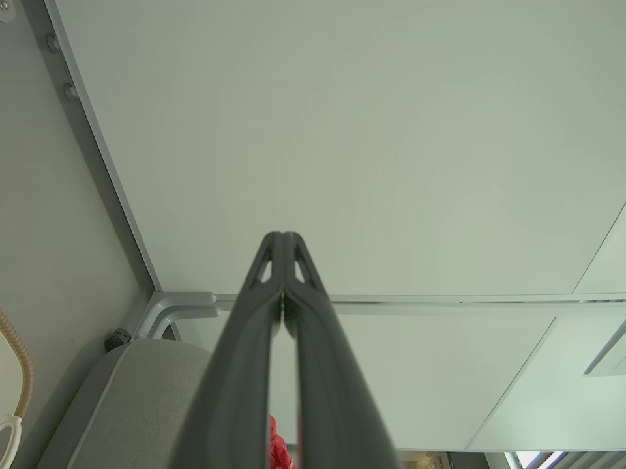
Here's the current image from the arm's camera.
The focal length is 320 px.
> How far into the scene is pixel (x=74, y=161), counting from the camera?
A: 62.3 centimetres
B: 15.9 centimetres
C: 39.6 centimetres
D: 25.1 centimetres
A: 62.3 centimetres
> Distance of pixel (x=276, y=189) from the lens?
A: 263.3 centimetres
B: 70.5 centimetres
C: 136.2 centimetres
D: 509.1 centimetres
B: 70.5 centimetres
> Check the photo: how much farther is pixel (x=455, y=261) than pixel (x=443, y=195)?
A: 11.7 centimetres
B: 19.2 centimetres
C: 51.2 centimetres
D: 31.3 centimetres
A: 11.7 centimetres
> Which is closer: pixel (x=473, y=342), pixel (x=112, y=357)?
A: pixel (x=112, y=357)
B: pixel (x=473, y=342)
A: pixel (x=112, y=357)
> How far away does pixel (x=484, y=40) sit from the point where this was shot?
A: 6.9 centimetres
B: 53.6 centimetres
C: 27.0 centimetres
D: 13.6 centimetres
B: 53.6 centimetres
> Find the real distance, not the image one, between pixel (x=443, y=195) and pixel (x=74, y=161).
A: 38.8 centimetres
B: 352.3 centimetres
C: 168.8 centimetres
D: 80.9 centimetres
D: 80.9 centimetres
